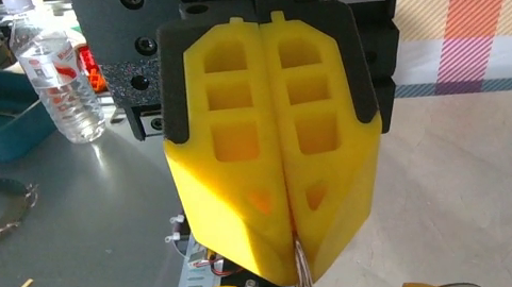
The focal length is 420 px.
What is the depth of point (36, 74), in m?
0.58
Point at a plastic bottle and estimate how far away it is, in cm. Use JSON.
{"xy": [45, 53], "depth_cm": 57.0}
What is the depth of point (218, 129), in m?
0.10
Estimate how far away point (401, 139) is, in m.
0.63
